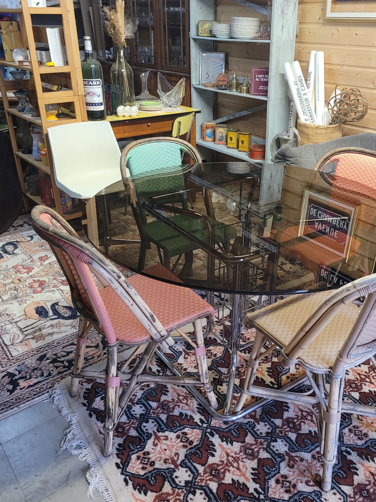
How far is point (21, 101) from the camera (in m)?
3.239
